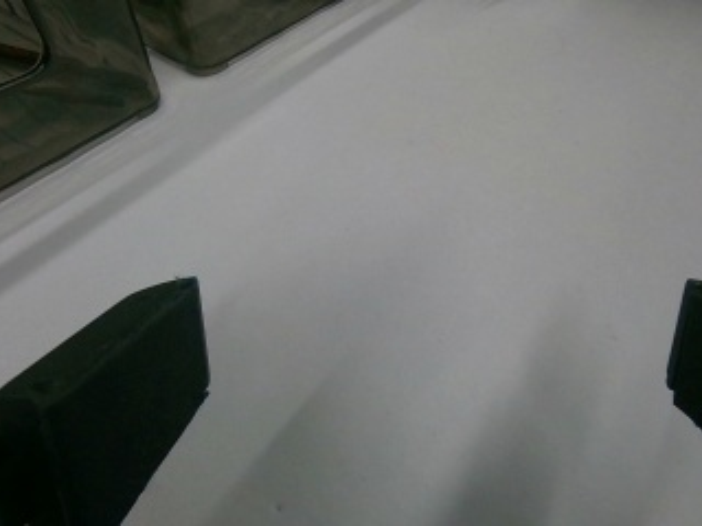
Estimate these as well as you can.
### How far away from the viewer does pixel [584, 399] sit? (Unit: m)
Roughly 0.13m.

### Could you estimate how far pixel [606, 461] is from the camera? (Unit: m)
Roughly 0.12m.

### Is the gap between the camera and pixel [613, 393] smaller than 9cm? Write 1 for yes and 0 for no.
0

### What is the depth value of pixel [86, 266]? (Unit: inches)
Roughly 6in.

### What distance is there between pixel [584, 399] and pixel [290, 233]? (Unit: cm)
Roughly 10cm.

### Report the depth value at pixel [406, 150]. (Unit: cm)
Roughly 18cm.

